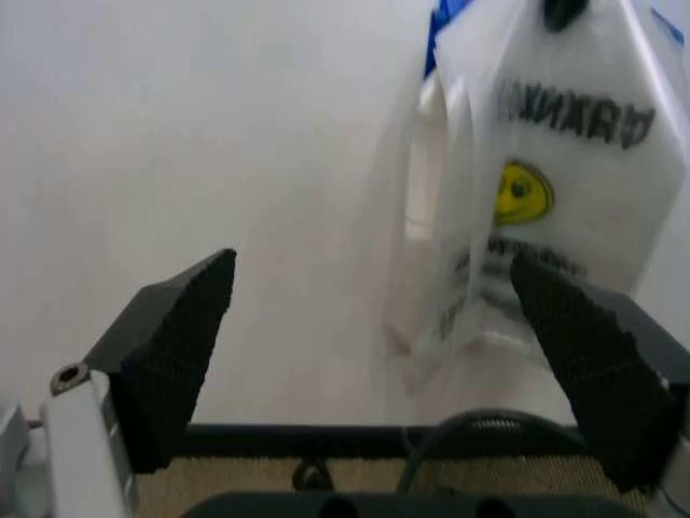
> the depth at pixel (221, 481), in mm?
approx. 532 mm
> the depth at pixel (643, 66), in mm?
approx. 341 mm
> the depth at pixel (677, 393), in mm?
approx. 71 mm
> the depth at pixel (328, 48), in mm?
approx. 387 mm
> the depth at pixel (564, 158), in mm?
approx. 405 mm
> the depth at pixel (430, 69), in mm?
approx. 397 mm
